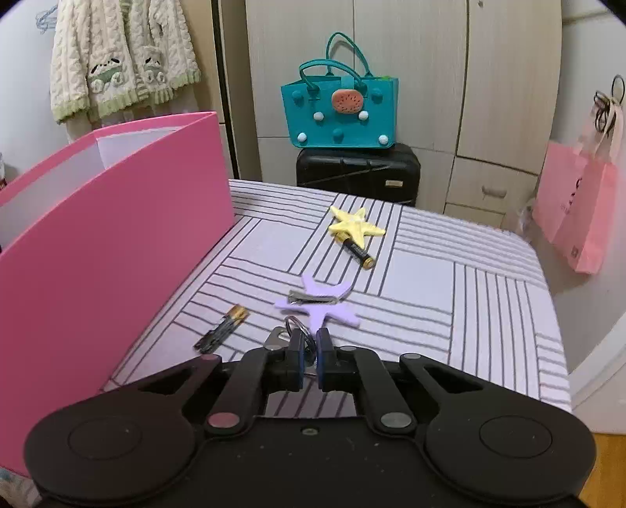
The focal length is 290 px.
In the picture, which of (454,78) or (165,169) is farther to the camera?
(454,78)

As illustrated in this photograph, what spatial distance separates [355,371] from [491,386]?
0.141ft

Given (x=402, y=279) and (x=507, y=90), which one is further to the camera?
(x=507, y=90)

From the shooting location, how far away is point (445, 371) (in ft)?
0.26

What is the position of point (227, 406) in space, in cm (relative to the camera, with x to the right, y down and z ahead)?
(-1.9, 3.2, 6.2)

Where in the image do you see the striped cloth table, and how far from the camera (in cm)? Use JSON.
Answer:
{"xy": [430, 281], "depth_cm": 21.5}

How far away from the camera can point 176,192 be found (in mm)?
187

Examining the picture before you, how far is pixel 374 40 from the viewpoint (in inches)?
26.36

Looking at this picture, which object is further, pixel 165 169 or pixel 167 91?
pixel 167 91

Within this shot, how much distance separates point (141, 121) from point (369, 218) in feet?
0.84

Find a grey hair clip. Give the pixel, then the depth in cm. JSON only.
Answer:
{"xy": [313, 297], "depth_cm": 19.4}

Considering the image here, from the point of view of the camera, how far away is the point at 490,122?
730 mm

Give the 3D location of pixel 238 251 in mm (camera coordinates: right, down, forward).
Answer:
(-61, -16, 246)

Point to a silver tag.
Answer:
(276, 339)

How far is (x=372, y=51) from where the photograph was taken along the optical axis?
27.42 inches

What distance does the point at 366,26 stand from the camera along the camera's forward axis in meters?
0.64

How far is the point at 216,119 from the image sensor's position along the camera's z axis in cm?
20.4

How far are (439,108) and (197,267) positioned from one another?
2.968 ft

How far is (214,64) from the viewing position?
3.012ft

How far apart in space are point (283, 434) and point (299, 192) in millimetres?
294

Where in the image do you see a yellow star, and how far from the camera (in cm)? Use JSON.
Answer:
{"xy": [355, 227], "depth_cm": 25.5}
